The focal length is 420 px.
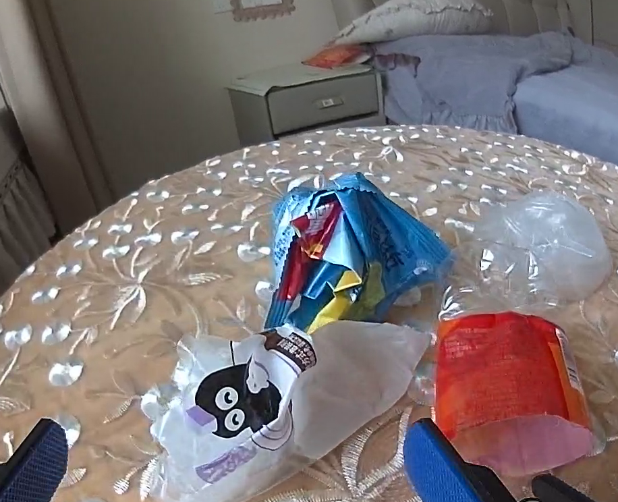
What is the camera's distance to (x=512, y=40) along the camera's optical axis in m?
1.428

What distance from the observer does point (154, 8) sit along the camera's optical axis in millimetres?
1271

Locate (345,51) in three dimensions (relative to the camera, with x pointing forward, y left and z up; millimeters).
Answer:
(1473, -168, 769)

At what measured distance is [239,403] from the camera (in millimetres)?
117

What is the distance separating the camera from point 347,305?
179mm

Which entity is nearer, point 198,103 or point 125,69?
point 125,69

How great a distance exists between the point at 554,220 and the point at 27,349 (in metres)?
0.346

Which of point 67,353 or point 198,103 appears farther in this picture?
point 198,103

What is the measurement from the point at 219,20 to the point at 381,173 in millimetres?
1372

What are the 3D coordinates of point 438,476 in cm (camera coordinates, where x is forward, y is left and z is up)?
(8.8, -3.4, -5.3)

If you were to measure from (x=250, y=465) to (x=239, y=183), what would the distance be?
31.0 centimetres

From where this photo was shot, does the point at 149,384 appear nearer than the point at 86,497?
No

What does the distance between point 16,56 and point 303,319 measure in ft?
3.071

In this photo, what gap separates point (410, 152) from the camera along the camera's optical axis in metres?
0.436

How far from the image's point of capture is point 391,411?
0.177 m

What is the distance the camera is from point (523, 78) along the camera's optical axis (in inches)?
40.73

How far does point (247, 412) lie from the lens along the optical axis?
11.8cm

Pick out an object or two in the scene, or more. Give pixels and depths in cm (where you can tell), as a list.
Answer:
- bed (600, 95)
- clear crumpled plastic bag (540, 245)
- blue snack bag (345, 258): 17.1 cm
- nightstand (303, 100): 136.3 cm
- orange label sleeve (508, 392): 13.1 cm
